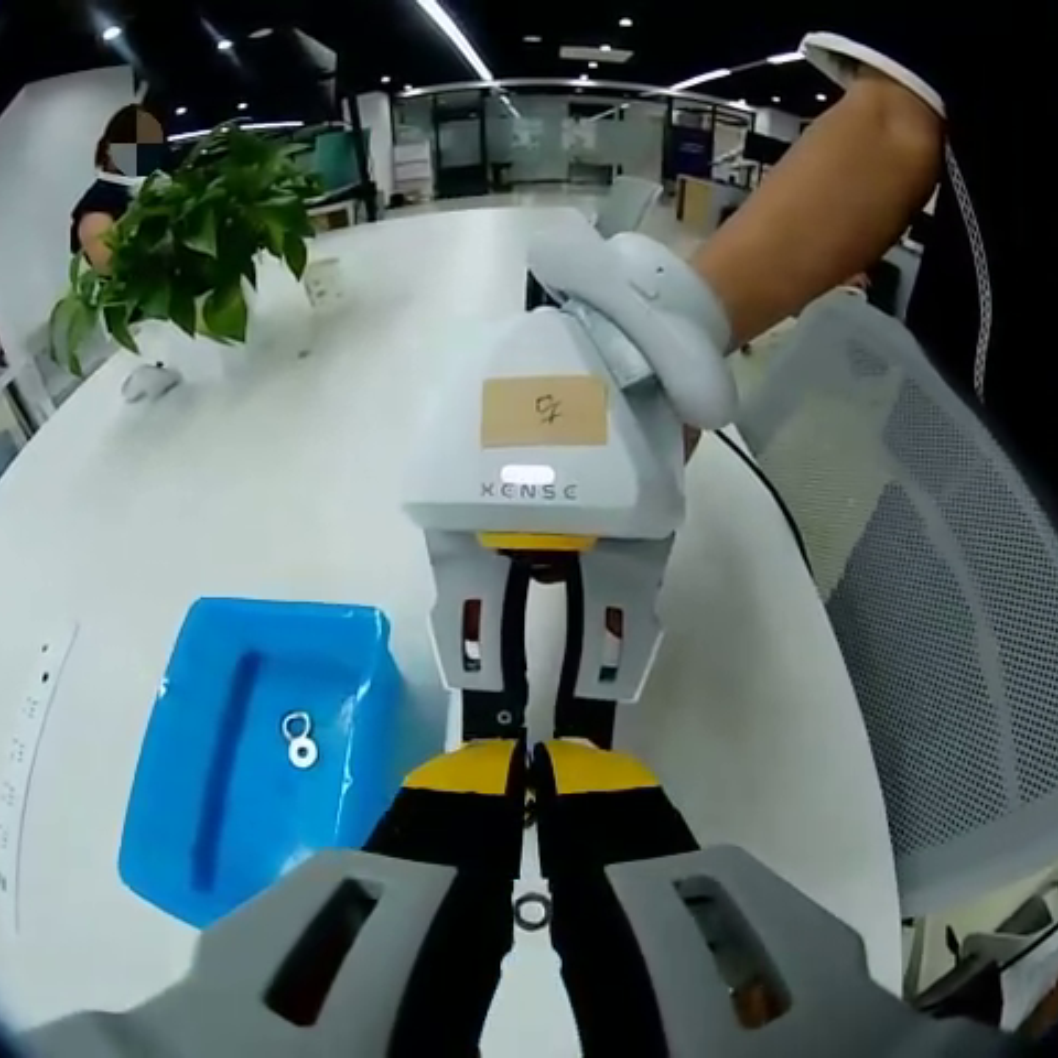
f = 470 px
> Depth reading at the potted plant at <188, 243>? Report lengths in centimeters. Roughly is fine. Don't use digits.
Thirty-one centimetres.
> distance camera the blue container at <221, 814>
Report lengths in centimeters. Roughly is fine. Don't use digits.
Seventeen centimetres.
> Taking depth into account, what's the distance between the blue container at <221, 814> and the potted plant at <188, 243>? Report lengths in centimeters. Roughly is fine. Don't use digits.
Forty-nine centimetres.
